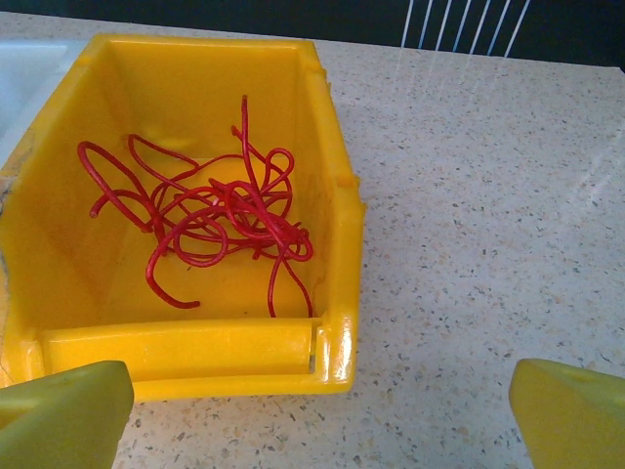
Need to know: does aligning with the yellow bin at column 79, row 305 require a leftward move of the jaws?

yes

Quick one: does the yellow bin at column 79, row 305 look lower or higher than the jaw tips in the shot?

higher

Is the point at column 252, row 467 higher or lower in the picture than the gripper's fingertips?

lower

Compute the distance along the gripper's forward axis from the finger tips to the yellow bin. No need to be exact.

0.06 metres

